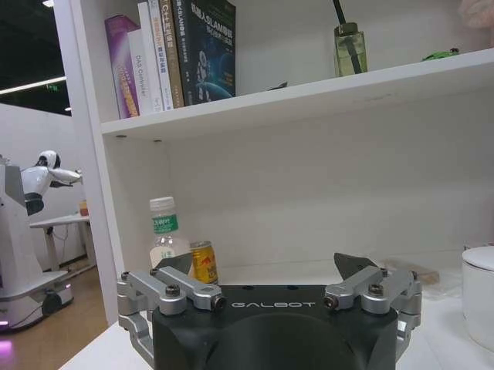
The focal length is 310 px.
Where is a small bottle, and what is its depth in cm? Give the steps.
Pixel: (350, 55)
Edges: (335, 49), (365, 48)
Apparent size = sqrt((365 - 335)^2 + (49 - 48)^2) = 30 px
Actual size: about 4.9 cm
Depth = focal length * actual size / apparent size = 310 * 4.9 / 30 = 50.6 cm
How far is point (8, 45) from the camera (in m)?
4.969
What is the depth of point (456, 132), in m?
0.620
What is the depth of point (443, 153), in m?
0.629
